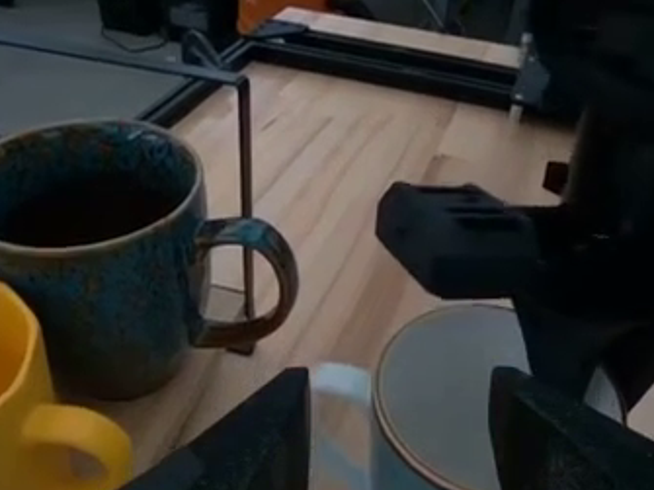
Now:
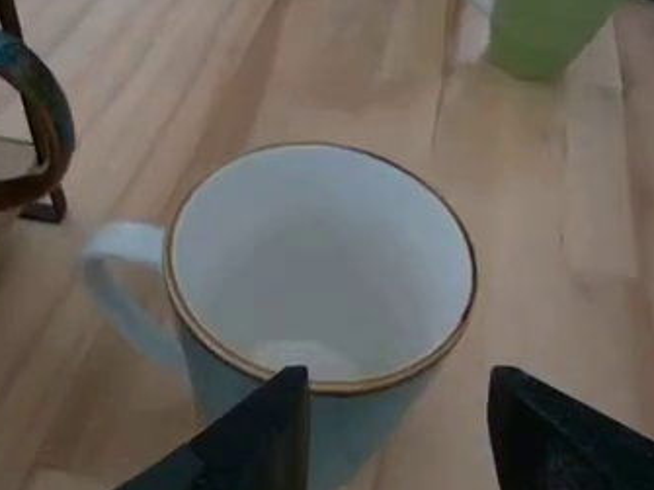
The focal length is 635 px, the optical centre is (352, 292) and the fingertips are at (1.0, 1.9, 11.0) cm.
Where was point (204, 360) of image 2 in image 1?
[392, 467]
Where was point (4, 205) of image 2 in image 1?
[232, 343]
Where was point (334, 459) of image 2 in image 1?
out of view
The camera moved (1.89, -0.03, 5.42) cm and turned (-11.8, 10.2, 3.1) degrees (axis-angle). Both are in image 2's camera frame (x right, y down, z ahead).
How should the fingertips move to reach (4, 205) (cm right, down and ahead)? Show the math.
In image 1: (232, 343)
Lens distortion: small
Corrected for the turn = (232, 343) rotated by (11.8, -10.2, -3.1) degrees = (108, 221)
Shift in x = 108 − 4 = 104 px
Pixels from centre = 108 − 352 = -244 px
Depth = (focal length × move right − pixels from centre × move ahead) / shift = (635 × 1.89 − (-244) × 5.42) / 104 = (1200.15 − (-1322.48)) / 104 = 2522.63 / 104 = 24.3 cm
Right of the camera = (x − centre x) × depth / focal length = (4 − 352) × 24.3 / 635 = -13.3 cm
Down from the camera = (y − centre y) × depth / focal length = (205 − 292) × 24.3 / 635 = -3.3 cm
Offset = (right, down, depth) − fingertips = (-13.3, -3.3, 24.3) − (1.0, 1.9, 11.0) = (-14.3, -5.2, 13.3) cm
Between the fingers? no
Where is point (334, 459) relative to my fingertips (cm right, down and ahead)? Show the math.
In image 1: out of view, so can't triangulate
Depth ≈ 20.6 cm
Right of the camera = (x − centre x) × depth / focal length = (334 − 352) × 20.6 / 635 = -0.6 cm
Down from the camera = (y − centre y) × depth / focal length = (459 − 292) × 20.6 / 635 = 5.4 cm
Offset = (right, down, depth) − fingertips = (-0.6, 5.4, 20.6) − (1.0, 1.9, 11.0) = (-1.6, 3.5, 9.6) cm
Between the fingers? no
